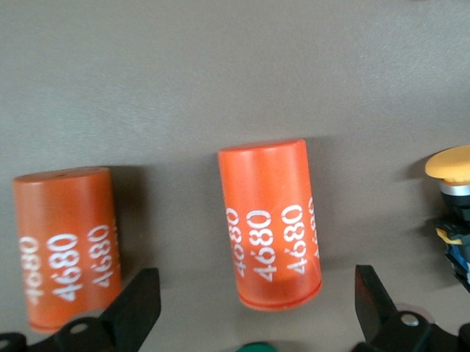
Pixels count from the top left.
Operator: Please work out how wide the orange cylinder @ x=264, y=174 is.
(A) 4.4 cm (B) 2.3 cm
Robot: (A)
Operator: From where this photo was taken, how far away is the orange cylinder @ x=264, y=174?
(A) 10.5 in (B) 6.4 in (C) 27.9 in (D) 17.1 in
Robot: (B)
